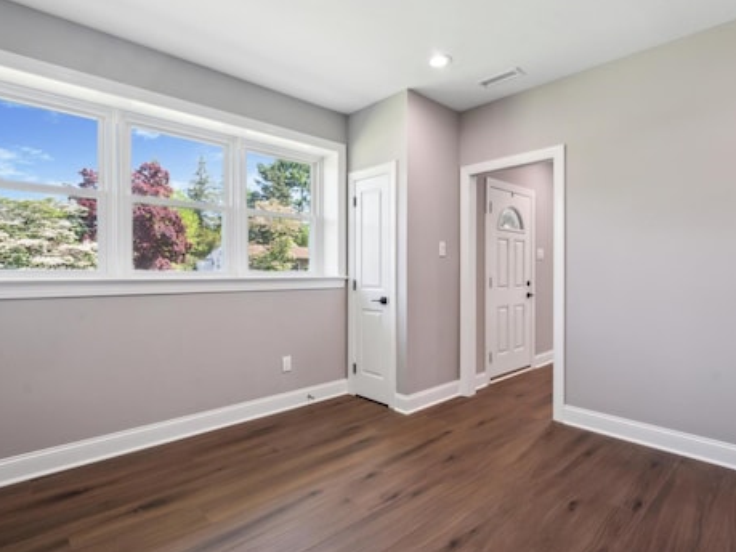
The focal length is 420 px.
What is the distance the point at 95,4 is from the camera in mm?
2432

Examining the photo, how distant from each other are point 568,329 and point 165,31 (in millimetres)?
3483

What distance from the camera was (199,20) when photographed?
2.58m

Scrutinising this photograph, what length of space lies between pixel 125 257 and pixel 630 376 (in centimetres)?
358

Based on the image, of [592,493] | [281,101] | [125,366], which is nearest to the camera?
[592,493]

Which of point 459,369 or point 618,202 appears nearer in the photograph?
point 618,202

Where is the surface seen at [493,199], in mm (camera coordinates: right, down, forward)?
(1297, -788, 4309)

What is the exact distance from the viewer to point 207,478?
8.06 feet

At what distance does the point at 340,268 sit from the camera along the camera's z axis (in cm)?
404

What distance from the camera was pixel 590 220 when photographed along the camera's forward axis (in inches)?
123

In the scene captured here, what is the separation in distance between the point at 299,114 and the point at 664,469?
12.2ft

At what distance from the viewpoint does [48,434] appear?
2513 mm

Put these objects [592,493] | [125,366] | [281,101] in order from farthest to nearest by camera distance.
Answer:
[281,101]
[125,366]
[592,493]

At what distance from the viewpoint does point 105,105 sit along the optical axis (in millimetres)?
2812

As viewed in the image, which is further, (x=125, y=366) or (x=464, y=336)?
(x=464, y=336)

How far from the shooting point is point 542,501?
218 centimetres

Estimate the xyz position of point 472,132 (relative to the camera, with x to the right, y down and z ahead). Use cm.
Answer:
(98, -134, 389)

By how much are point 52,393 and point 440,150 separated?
338 cm

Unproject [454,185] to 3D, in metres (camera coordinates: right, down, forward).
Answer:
(0.82, -0.86, 3.95)

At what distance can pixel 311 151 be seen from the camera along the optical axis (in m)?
3.94

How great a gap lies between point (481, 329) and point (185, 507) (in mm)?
2937

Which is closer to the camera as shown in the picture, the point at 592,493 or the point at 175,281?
the point at 592,493

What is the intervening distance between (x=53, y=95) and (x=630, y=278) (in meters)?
3.98
